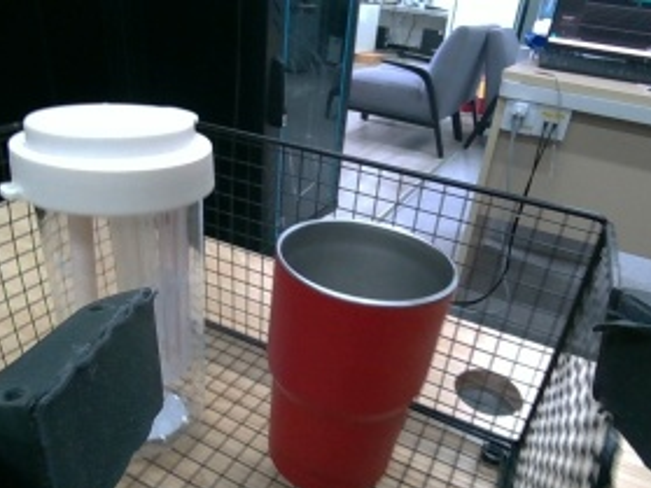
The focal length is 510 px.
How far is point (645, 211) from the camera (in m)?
1.345
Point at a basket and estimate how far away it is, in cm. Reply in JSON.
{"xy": [491, 486], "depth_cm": 29.9}
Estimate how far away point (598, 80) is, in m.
1.396
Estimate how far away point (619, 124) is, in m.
1.282
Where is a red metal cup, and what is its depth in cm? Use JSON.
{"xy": [365, 281], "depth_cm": 27.9}
